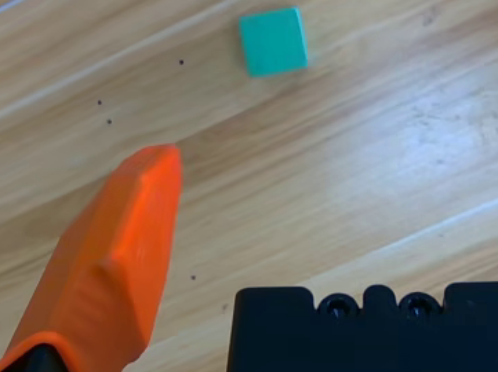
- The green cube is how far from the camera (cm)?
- 35.4 cm
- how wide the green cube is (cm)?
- 4.2 cm
